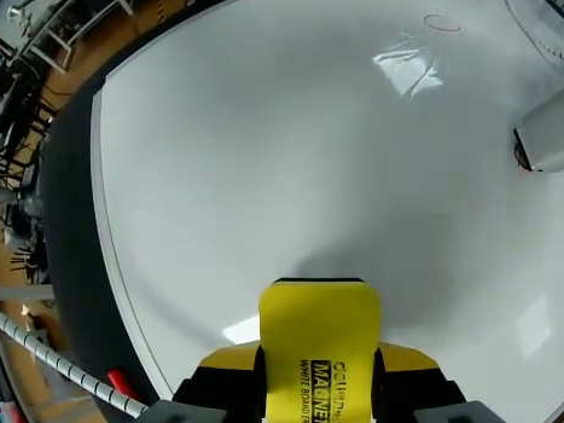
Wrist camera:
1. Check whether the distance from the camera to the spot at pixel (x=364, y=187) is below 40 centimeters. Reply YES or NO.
YES
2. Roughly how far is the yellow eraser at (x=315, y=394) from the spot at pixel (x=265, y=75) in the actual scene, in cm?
21.2 centimeters
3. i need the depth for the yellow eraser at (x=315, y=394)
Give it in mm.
82 millimeters
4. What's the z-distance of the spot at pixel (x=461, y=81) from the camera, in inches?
6.1 inches
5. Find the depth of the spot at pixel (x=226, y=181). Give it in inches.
6.7 inches
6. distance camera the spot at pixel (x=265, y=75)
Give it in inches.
7.3 inches
